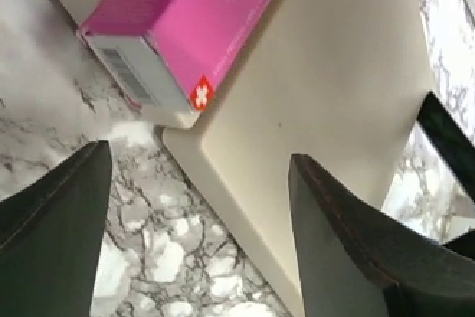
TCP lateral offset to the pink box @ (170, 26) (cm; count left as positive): 1.0
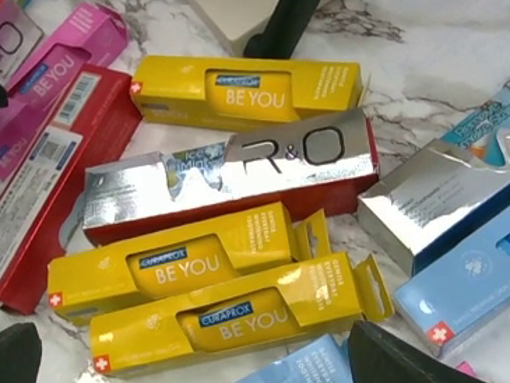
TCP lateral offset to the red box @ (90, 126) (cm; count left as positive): 7.9
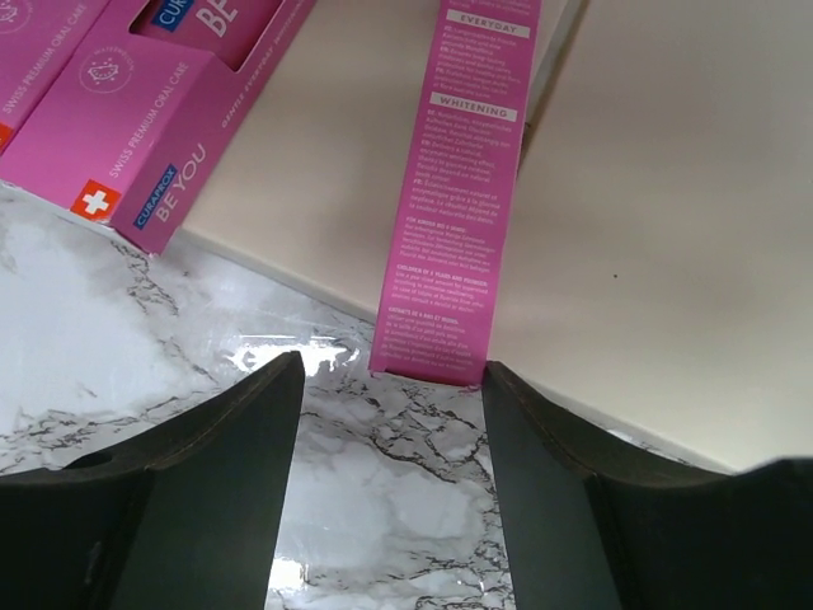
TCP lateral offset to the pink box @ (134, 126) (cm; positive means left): 7.5
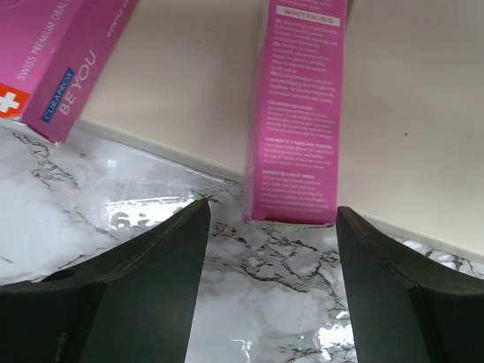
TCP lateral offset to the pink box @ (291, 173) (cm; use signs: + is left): -0.9
